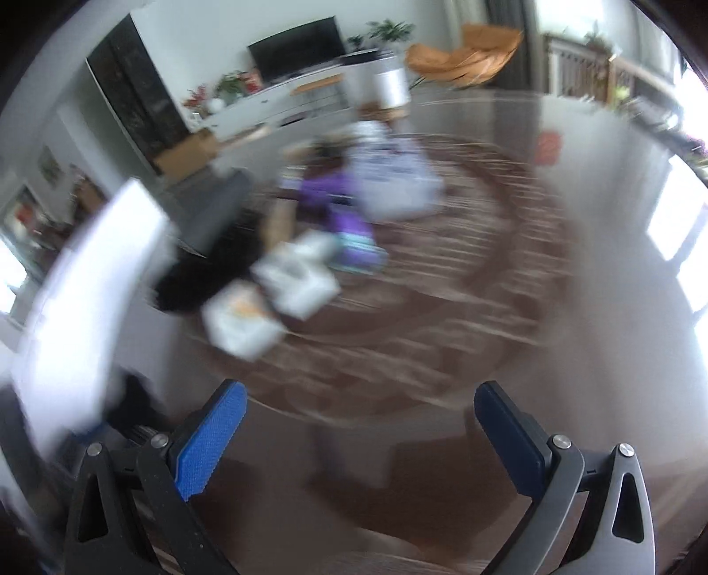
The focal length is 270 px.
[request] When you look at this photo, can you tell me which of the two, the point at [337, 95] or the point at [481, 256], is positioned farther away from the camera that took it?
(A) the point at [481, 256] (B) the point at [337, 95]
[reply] B
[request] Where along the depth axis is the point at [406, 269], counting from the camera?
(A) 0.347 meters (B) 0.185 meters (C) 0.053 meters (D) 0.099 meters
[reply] B
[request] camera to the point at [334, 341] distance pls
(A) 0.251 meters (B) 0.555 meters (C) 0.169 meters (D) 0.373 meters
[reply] C
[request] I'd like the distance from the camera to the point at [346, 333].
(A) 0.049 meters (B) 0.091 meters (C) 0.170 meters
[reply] C
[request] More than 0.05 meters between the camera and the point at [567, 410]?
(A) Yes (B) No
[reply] A
